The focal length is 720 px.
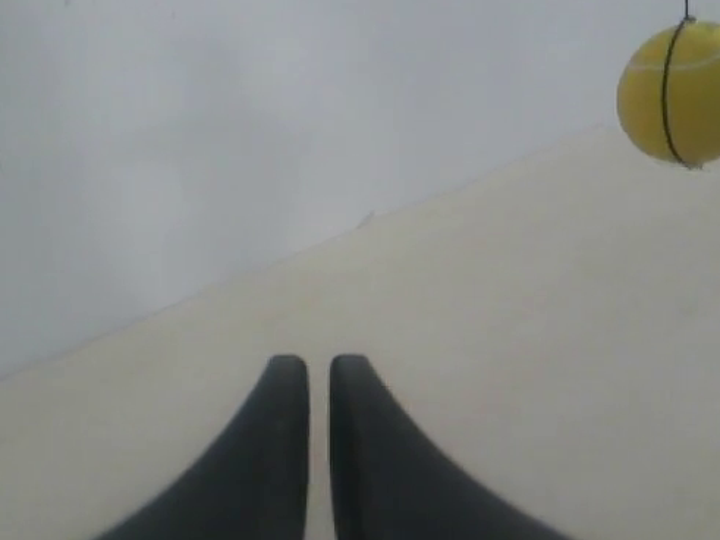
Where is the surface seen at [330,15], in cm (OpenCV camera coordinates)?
(-2.6, -22.5, 62.9)

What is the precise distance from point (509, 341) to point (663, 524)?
0.17 meters

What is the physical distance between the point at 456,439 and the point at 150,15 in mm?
390

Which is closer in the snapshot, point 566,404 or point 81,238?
point 566,404

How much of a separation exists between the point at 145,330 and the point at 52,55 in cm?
24.4

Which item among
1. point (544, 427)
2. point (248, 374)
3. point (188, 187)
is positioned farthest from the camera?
point (188, 187)

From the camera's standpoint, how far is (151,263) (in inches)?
24.81

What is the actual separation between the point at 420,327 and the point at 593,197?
0.806 feet

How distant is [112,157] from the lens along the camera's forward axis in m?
0.58

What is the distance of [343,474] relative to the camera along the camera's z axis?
0.08m

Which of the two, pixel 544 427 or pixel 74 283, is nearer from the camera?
pixel 544 427

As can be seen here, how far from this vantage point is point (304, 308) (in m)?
0.61

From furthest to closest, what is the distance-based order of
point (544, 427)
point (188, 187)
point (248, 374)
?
point (188, 187)
point (248, 374)
point (544, 427)

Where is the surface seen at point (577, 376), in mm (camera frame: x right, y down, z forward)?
(137, 67, 470)

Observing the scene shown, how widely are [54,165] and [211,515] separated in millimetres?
551

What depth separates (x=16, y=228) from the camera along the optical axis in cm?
56.2

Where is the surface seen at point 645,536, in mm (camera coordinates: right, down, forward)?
(135, 126, 360)

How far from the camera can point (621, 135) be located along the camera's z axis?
2.654ft

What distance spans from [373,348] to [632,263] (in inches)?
8.40

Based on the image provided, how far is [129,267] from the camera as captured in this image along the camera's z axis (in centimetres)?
62.2

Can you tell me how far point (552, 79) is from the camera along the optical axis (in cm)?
77.9

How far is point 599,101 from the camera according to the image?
82.1 centimetres
